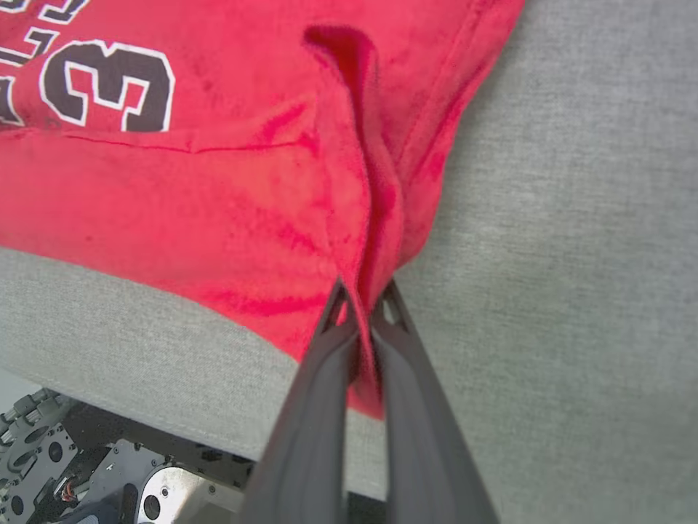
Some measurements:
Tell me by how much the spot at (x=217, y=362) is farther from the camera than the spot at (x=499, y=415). Around 3.4 cm.
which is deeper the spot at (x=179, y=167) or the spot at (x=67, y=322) The spot at (x=67, y=322).
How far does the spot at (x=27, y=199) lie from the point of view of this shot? Around 17.2 cm.
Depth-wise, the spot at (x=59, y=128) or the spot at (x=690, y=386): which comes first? The spot at (x=690, y=386).
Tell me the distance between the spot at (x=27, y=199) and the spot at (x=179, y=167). Around 8.4 cm.
